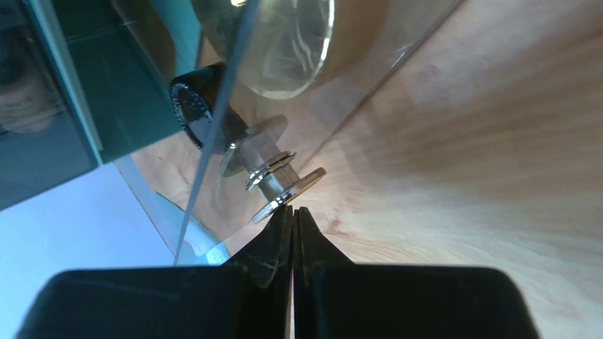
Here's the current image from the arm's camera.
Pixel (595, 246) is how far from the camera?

95 mm.

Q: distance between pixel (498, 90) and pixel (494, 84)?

2 mm.

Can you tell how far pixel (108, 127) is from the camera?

259 mm.

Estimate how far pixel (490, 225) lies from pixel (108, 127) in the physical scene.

266 mm.

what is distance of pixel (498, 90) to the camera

96 mm.

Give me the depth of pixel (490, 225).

117 mm.

